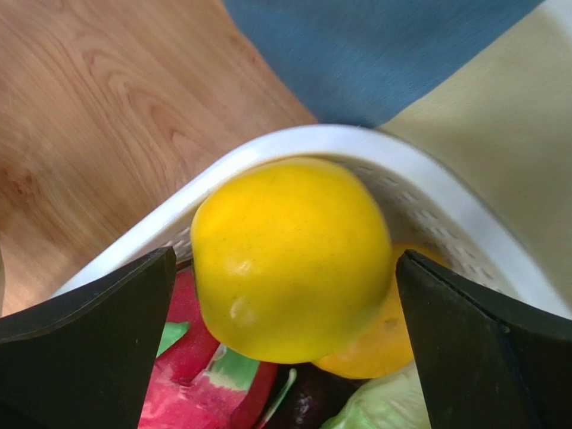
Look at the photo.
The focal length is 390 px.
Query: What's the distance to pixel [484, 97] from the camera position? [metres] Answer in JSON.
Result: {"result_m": 0.099}
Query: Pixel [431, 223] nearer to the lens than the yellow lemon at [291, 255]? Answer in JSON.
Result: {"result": false}
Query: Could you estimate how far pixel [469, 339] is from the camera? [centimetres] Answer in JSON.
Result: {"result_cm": 9.0}
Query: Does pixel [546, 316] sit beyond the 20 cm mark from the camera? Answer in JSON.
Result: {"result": false}
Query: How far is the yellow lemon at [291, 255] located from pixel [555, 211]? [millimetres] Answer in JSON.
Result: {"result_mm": 76}
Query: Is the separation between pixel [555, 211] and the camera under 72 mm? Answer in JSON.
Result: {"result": false}
